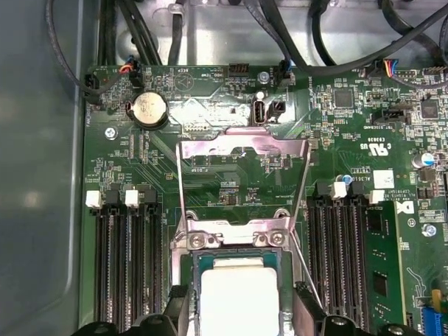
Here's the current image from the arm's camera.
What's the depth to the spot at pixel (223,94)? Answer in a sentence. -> The spot at pixel (223,94) sits about 18.5 cm away.
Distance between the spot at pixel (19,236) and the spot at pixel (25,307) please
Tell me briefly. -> Somewhere around 3.1 cm.
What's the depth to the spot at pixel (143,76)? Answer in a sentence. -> Its depth is about 18.4 cm.
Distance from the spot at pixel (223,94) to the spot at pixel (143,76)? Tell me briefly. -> Estimated: 5.1 cm.
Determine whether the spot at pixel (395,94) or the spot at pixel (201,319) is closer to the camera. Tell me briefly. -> The spot at pixel (201,319).
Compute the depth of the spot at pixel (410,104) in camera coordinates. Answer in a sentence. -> It's 19.1 cm away.
